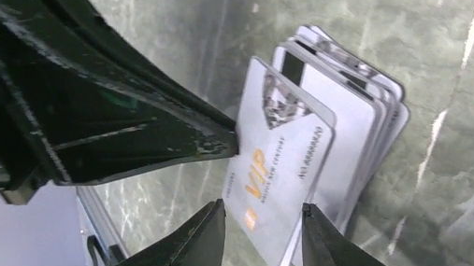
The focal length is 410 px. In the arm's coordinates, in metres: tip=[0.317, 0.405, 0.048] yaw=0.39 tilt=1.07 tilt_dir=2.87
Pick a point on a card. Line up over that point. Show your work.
Card: pixel (284, 119)
Spot straight below the gripper: (307, 196)
Offset right in the image ~ -0.013 m
Offset up in the image ~ 0.029 m
Image right, in the arm's axes = (cos(yaw), sin(yaw)) = (cos(0.39), sin(0.39)) = (0.925, 0.380)
Image up, in the arm's axes = (-sin(yaw), cos(yaw)) = (-0.380, 0.925)
Move = offset right * image right + offset up * image up = -0.013 * (0.925, 0.380) + 0.029 * (-0.380, 0.925) = (-0.023, 0.022) m
Goal = tip + move = (0.317, 0.405) + (-0.023, 0.022) = (0.294, 0.427) m
Length of the move = sqrt((-0.023)**2 + 0.022**2) = 0.032 m
Lined up already (within 0.02 m)? 0.032 >= 0.02, so no
